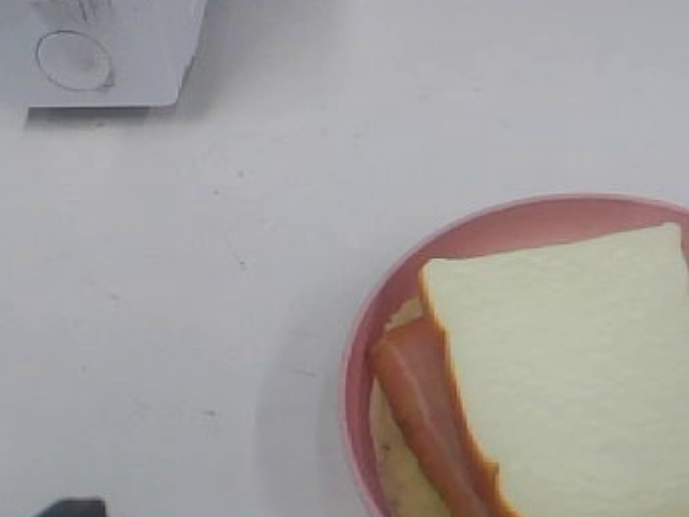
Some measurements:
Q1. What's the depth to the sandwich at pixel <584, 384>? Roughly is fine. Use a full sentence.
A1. The distance from the camera to the sandwich at pixel <584, 384> is 36 centimeters.

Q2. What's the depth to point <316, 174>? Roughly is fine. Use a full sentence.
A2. The distance from the camera to point <316, 174> is 51 centimeters.

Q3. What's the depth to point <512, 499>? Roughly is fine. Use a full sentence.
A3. The distance from the camera to point <512, 499> is 33 centimeters.

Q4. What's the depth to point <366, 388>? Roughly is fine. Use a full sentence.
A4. The distance from the camera to point <366, 388> is 40 centimeters.

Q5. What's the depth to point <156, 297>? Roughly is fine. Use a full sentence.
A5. The distance from the camera to point <156, 297> is 47 centimeters.

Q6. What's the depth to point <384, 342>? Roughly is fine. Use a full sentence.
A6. The distance from the camera to point <384, 342> is 41 centimeters.

